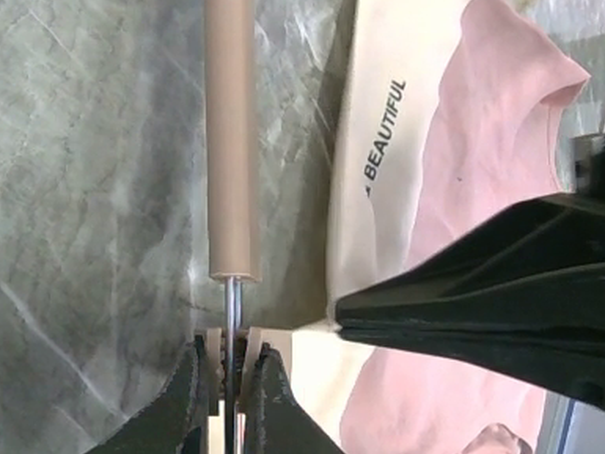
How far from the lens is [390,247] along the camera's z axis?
26.8 centimetres

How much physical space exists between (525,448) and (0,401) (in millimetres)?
336

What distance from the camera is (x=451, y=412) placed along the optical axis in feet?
1.017

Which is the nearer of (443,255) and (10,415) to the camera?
(10,415)

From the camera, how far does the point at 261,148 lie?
219mm

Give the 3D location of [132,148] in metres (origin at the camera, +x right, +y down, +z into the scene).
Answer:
(-0.049, -0.022, 0.178)

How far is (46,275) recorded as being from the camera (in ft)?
0.512

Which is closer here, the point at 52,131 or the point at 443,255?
the point at 52,131

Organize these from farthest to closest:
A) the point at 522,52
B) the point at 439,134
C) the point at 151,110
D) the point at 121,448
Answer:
the point at 522,52 → the point at 439,134 → the point at 151,110 → the point at 121,448

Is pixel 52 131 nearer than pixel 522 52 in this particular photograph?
Yes

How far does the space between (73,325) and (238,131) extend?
69 mm

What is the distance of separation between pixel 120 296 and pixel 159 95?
61 millimetres

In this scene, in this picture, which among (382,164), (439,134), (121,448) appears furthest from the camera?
(439,134)

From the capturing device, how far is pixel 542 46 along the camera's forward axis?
1.230 feet

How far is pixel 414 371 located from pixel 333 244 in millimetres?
84

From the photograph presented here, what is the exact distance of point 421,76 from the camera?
0.970 feet

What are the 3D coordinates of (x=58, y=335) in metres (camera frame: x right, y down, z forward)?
(-0.065, 0.029, 0.158)

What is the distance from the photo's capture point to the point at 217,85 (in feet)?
0.488

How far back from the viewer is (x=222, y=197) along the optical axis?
0.144 m

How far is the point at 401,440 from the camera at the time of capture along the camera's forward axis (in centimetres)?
27.5

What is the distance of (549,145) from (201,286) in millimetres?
299

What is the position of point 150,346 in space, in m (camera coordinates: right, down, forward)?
(-0.046, 0.036, 0.180)

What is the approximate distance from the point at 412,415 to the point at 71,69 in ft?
0.684
